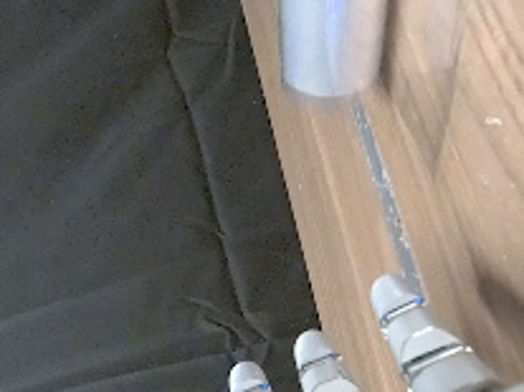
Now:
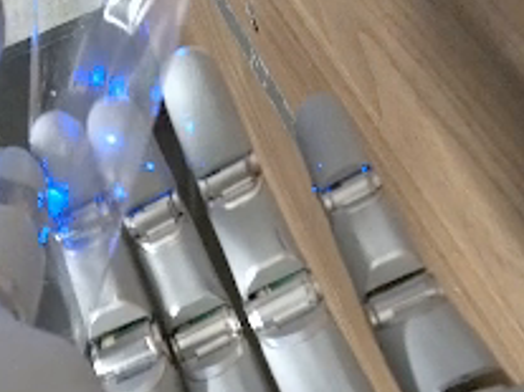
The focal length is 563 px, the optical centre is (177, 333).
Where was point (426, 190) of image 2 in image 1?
out of view
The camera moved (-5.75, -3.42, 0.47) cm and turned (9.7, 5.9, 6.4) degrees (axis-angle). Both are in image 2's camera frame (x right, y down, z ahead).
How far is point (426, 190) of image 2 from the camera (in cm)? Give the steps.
Same point in image 1: out of view, so can't triangulate
Estimated depth ≈ 25.2 cm
